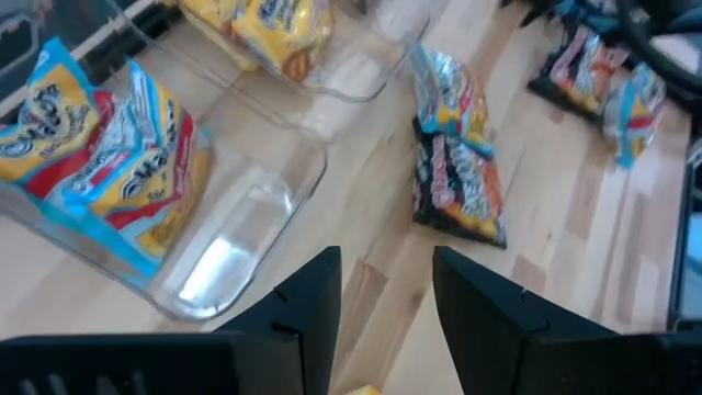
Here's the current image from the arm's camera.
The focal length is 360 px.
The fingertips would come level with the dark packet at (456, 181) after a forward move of 28 cm.
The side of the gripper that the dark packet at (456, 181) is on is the right.
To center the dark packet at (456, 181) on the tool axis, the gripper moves 10 cm to the right and 6 cm down.
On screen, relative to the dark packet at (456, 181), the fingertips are lower.
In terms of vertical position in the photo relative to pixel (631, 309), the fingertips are further up.
